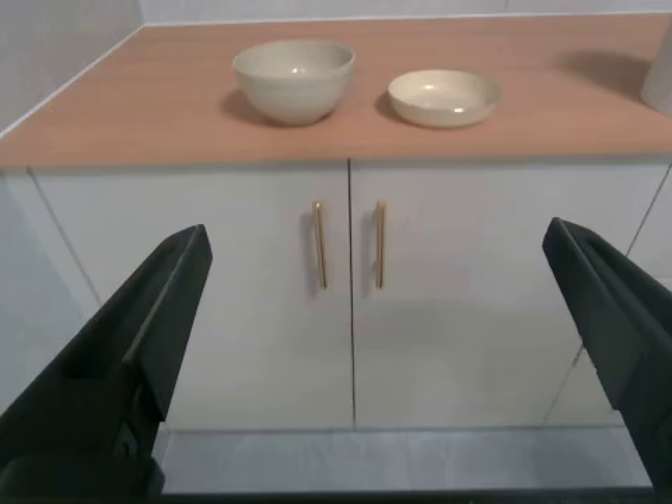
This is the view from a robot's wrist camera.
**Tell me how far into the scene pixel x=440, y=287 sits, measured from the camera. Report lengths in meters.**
0.647 meters.

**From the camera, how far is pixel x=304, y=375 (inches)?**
31.3 inches.

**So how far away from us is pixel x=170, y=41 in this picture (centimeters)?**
83.6 centimeters.

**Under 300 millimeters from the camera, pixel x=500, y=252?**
No.

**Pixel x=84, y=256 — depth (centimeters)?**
59.9 centimeters.

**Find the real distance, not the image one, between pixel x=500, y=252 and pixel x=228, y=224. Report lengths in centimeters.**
35.7 centimeters.

